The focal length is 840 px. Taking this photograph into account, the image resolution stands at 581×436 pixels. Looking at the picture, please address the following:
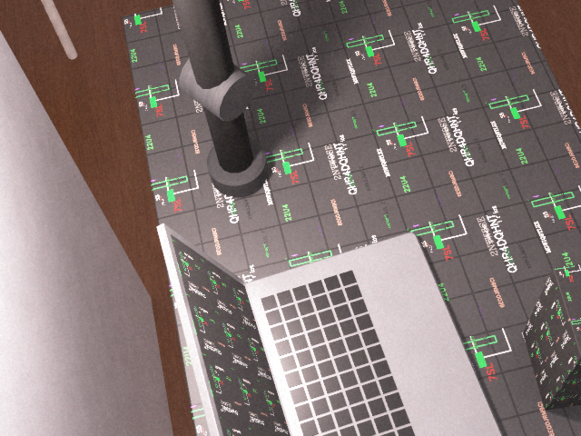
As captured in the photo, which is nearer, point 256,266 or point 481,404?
point 481,404

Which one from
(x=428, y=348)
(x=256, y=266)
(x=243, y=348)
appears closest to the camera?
(x=243, y=348)

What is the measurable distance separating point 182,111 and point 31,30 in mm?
1545

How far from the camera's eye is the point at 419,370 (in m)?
0.912

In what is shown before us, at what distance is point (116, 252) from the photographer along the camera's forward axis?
1707mm

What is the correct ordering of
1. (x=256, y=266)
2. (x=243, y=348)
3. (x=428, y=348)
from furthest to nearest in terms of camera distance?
(x=256, y=266) > (x=428, y=348) > (x=243, y=348)

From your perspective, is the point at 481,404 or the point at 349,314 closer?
the point at 481,404

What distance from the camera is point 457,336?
0.927 meters

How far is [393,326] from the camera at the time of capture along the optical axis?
0.938 meters

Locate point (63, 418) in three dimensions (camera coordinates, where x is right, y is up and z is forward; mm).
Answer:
(-280, -247, 1038)

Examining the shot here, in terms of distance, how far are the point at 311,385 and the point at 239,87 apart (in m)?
0.329

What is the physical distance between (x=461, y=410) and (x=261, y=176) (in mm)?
363

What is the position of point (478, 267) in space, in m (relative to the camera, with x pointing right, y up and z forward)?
(0.219, -0.057, 0.977)

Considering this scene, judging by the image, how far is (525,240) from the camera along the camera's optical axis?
0.989m

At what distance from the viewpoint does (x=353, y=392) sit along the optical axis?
2.968ft

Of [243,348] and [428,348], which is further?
[428,348]

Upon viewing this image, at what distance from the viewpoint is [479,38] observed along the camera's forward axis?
1.137m

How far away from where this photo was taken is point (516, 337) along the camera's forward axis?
93.4cm

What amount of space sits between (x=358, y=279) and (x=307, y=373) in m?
0.126

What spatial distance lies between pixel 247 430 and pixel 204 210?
0.343 metres

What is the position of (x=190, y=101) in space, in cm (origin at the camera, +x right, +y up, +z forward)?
(-13.4, 15.6, 112.4)

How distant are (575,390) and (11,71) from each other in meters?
0.859

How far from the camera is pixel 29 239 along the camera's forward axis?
1.081 m
